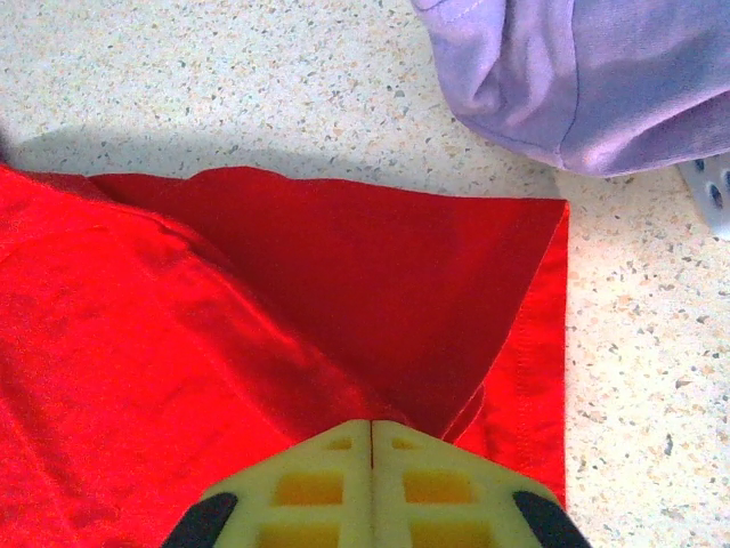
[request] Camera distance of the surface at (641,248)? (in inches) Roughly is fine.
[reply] 7 inches
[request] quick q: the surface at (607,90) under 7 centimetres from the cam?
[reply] no
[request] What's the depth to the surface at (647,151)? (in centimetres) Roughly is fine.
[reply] 13 centimetres
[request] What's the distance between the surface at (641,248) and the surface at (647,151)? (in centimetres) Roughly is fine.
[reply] 7 centimetres
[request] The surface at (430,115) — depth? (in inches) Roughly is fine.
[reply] 9 inches
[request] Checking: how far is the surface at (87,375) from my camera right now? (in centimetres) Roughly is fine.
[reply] 28 centimetres
